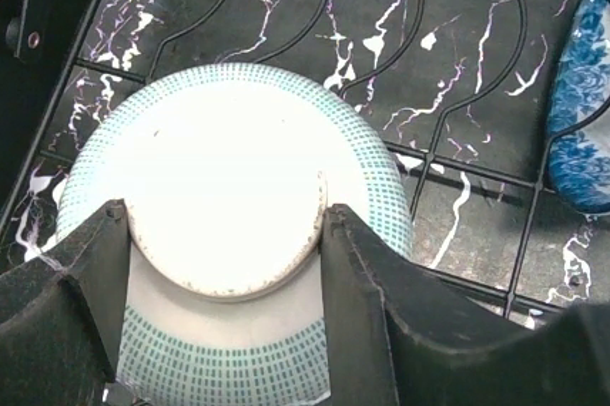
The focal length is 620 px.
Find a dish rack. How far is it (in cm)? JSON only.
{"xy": [13, 104], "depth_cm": 21.0}
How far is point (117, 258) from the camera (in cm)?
12.2
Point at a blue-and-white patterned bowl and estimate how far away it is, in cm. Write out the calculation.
Position in the image: (223, 358)
Opposite edges: (135, 391), (313, 83)
Apparent span = √((313 − 135)² + (391 − 83)²) = 356 px
Actual span ≈ 9.4 cm
Distance = focal length × actual span ÷ apparent span = 620 × 9.4 ÷ 356 = 16.4 cm
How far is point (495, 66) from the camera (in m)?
0.236
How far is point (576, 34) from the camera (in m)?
0.218
